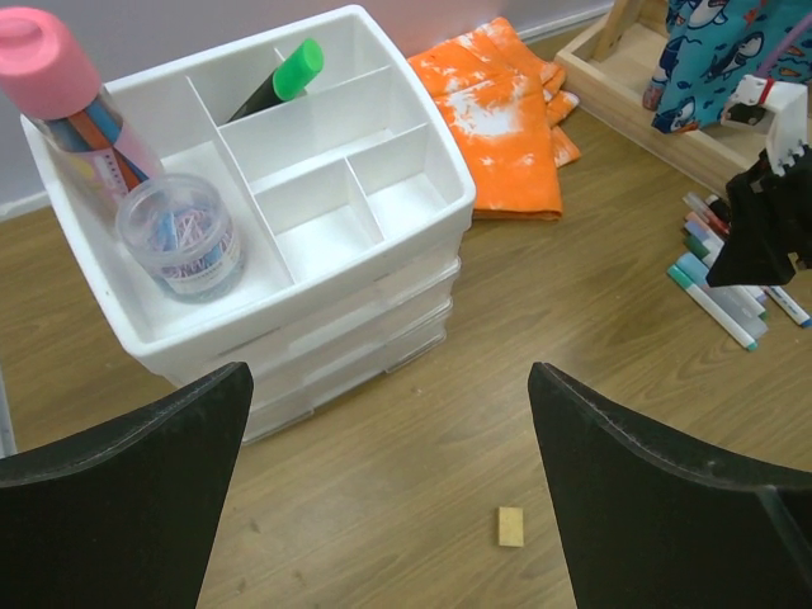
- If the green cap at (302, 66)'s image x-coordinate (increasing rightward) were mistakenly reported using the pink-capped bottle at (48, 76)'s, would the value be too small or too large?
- Too small
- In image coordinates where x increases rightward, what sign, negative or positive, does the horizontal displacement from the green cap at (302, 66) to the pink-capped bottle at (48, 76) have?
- Negative
